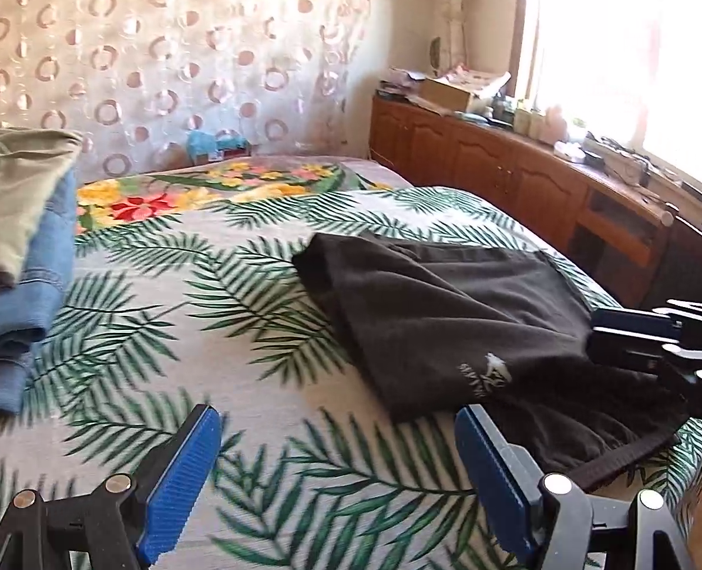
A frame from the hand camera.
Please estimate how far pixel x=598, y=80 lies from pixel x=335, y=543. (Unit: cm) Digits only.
210.0

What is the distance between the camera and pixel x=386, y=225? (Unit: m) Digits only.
0.391

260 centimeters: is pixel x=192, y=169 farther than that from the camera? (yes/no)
No.

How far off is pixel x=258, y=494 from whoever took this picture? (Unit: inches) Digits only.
5.8

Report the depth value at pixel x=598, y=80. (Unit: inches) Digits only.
51.6

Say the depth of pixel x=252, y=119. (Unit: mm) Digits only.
1862

